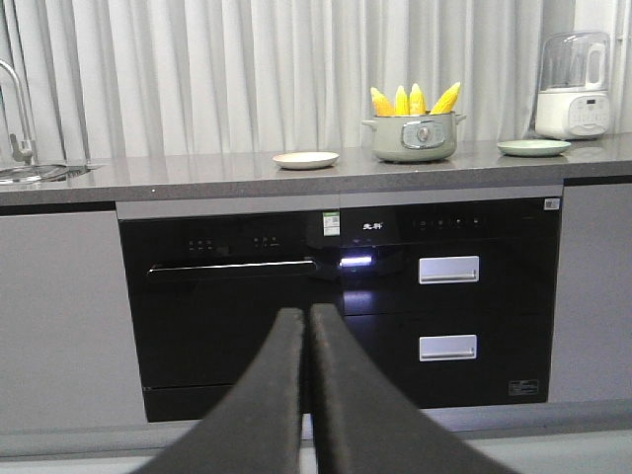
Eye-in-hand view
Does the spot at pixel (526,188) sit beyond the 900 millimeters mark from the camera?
yes
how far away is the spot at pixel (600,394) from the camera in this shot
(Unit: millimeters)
1418 millimeters, roughly.
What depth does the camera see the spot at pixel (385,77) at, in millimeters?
Looks like 1813 millimeters.
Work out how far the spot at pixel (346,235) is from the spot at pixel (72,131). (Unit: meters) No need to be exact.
I'd say 1.20 meters.
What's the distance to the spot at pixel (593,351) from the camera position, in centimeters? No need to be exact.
Depth: 138 centimeters.
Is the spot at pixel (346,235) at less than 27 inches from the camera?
no
